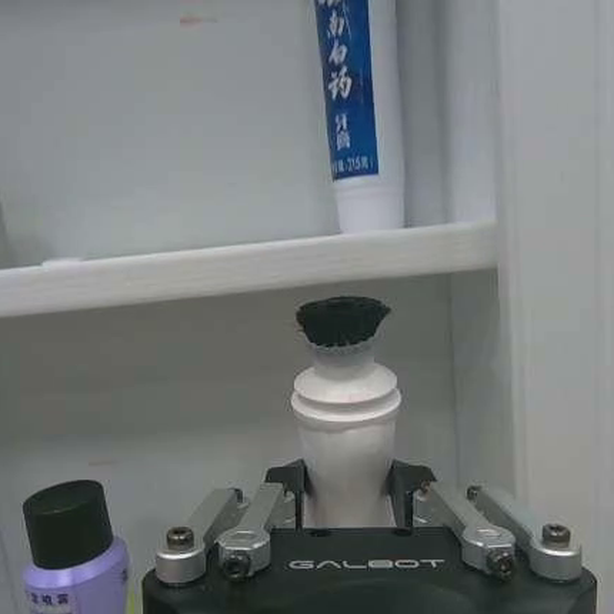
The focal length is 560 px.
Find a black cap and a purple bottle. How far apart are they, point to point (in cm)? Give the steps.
Black cap: at (67, 521), depth: about 23.7 cm
Purple bottle: at (77, 577), depth: about 23.5 cm
Offset across the image: about 2.4 cm
Depth offset = 23.7 - 23.5 = 0.2 cm
Total distance = sqrt(offset across the image^2 + depth offset^2) = sqrt(2.4^2 + 0.2^2) = 2.4 cm
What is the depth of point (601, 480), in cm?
19.2
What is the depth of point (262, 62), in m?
0.261
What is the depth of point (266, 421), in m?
0.298
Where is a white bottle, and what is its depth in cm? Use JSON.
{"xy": [347, 399], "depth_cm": 18.4}
